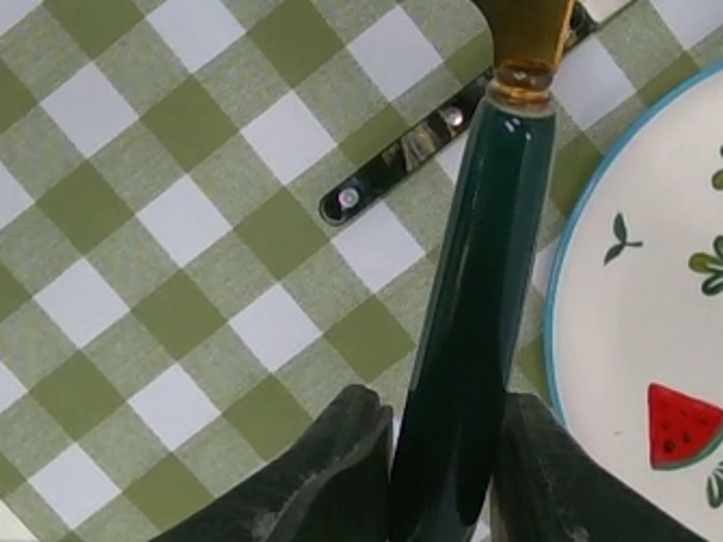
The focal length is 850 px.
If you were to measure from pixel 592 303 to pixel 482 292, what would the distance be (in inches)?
7.58

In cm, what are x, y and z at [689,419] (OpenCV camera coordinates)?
(12.2, 5.5, 30.3)

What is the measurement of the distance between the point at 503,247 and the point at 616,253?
19.6 centimetres

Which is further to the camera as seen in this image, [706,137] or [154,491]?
[154,491]

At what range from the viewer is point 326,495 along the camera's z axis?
3.61 inches

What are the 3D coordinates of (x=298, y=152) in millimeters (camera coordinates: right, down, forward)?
(-22, -42, 307)

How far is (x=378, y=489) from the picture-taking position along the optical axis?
122mm

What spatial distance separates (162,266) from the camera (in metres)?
0.314

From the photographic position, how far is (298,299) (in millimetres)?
313

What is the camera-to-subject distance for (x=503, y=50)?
4.20 inches

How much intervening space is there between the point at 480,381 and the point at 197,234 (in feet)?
0.678

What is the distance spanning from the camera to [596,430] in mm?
302

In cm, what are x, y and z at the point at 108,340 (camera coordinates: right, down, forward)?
(-9.1, 2.5, 31.8)

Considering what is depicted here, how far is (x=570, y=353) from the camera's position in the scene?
0.976 feet

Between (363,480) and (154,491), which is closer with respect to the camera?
(363,480)

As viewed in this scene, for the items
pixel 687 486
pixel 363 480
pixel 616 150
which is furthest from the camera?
pixel 687 486

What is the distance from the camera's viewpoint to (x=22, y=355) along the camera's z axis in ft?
1.050

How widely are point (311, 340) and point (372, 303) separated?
0.026 m

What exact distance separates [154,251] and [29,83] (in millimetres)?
71

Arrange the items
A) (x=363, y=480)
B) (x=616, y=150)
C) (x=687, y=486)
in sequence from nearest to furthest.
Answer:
(x=363, y=480) < (x=616, y=150) < (x=687, y=486)

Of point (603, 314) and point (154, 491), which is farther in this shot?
point (154, 491)

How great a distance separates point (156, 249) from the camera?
31.4 cm

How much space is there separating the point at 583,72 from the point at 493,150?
0.677 ft
